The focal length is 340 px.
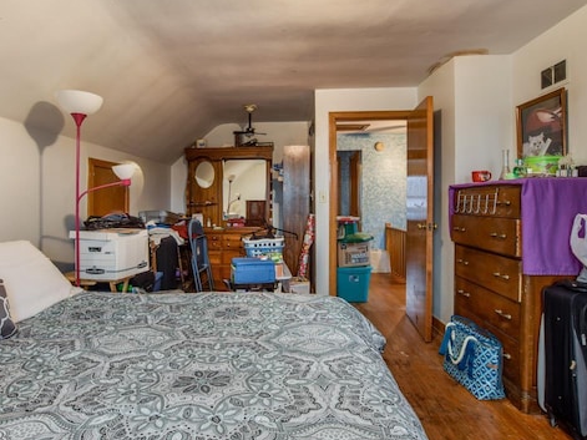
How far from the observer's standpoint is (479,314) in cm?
248

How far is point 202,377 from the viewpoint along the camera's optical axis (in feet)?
3.32

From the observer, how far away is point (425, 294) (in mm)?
3057

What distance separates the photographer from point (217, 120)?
459 cm

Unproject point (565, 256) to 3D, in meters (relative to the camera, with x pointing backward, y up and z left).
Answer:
(-2.03, -0.19, -1.44)

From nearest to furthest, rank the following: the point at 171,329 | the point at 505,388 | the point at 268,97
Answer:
1. the point at 171,329
2. the point at 505,388
3. the point at 268,97

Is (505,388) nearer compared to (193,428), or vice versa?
(193,428)

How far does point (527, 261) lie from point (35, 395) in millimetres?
2259

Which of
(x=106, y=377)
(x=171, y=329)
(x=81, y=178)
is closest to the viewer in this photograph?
(x=106, y=377)

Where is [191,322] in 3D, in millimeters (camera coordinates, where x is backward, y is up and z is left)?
(-1475, -440, 448)

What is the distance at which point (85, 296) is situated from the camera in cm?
176

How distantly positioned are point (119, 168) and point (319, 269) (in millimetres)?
2192

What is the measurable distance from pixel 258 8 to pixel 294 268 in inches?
121

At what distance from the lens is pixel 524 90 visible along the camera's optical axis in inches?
107

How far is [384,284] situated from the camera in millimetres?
4916

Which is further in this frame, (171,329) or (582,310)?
(582,310)

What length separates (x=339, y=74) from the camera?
3.08 meters

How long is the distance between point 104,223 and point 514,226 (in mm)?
2764

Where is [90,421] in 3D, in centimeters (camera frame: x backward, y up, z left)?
(-78, -47, 47)

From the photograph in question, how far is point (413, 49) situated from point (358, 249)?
218 cm

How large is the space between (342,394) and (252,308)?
795 millimetres

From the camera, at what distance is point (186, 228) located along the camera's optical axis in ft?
12.1

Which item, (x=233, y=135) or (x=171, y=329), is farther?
(x=233, y=135)
